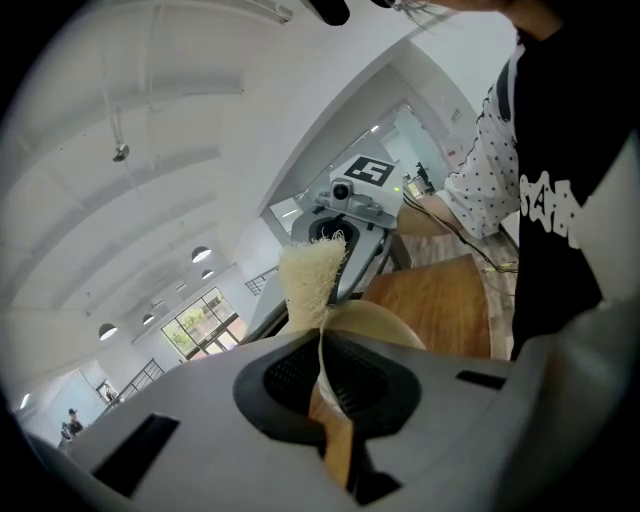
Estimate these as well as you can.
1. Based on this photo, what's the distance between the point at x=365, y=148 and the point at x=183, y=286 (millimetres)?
8132 mm
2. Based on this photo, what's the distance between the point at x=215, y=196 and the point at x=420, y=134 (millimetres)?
5376 mm
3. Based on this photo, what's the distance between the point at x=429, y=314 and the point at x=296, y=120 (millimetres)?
2188 mm
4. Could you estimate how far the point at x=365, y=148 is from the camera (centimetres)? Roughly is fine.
297 cm
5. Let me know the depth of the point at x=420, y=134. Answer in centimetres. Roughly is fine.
226 cm
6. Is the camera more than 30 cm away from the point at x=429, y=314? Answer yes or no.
Yes
